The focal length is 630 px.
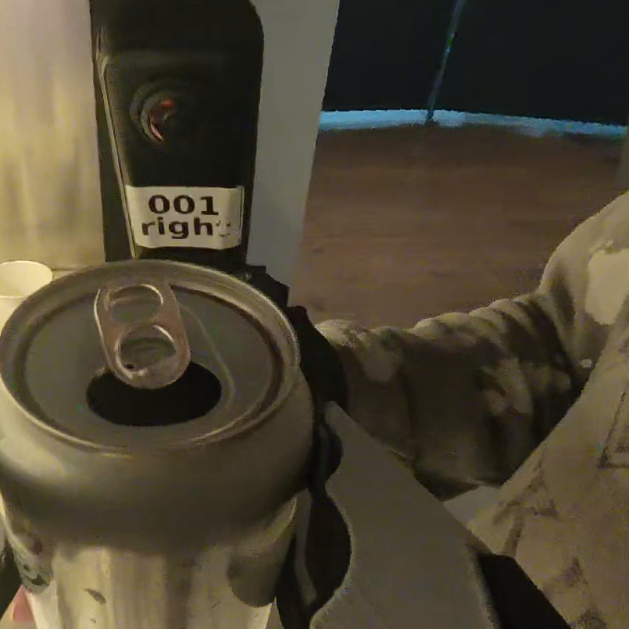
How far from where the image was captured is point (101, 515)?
0.098 m

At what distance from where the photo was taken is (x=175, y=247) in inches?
9.36

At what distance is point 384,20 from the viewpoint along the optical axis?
455.1cm

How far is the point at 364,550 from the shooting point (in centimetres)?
9.1

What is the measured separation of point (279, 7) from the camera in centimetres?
183.4

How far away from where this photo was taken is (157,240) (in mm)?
235

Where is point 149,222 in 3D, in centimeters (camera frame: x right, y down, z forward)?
(-6.0, -3.1, 22.7)

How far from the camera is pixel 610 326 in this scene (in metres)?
0.287

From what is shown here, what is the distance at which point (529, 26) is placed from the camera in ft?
15.342

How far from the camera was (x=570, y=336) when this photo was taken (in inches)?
13.56
